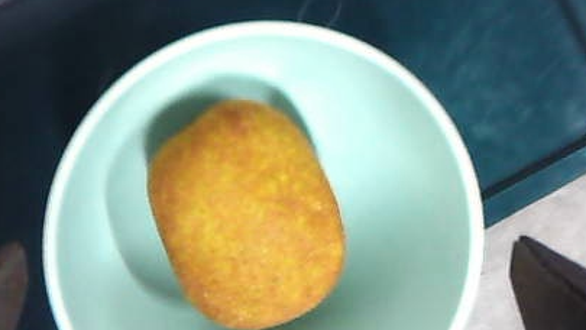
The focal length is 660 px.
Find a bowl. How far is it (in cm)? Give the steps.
Pixel: (411, 287)
Endpoints: (44, 234), (482, 234)
Span in the image = 482 - 44 = 438 px
Real span ~ 12.7 cm
Depth = focal length * real span / span in the image = 660 * 12.7 / 438 = 19.1 cm
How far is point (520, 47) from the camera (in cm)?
25.1
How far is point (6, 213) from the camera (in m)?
0.23
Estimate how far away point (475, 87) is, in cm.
24.9
